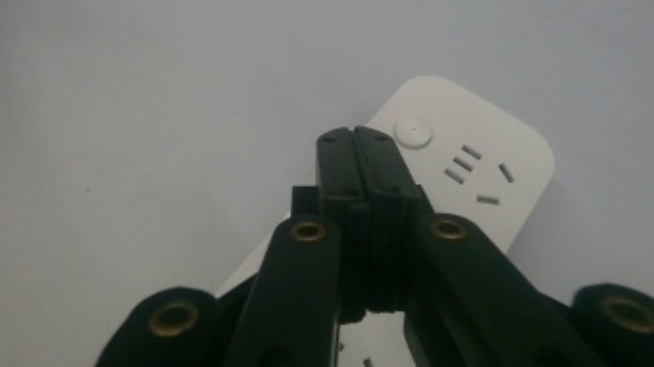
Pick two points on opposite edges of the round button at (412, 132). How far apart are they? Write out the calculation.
Actual size: about 1.4 cm
Edge pixels: (400, 120), (425, 145)
Size in the image = sqrt((425 - 400)^2 + (145 - 120)^2) = 35 px
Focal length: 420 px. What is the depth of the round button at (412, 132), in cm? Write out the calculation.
Depth = focal length * actual size / size in the image = 420 * 1.4 / 35 = 16.8 cm
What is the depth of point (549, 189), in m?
0.18
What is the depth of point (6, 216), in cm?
18.7
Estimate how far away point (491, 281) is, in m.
0.06
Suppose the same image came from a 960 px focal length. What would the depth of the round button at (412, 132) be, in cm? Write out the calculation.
Depth = focal length * actual size / size in the image = 960 * 1.4 / 35 = 38.4 cm
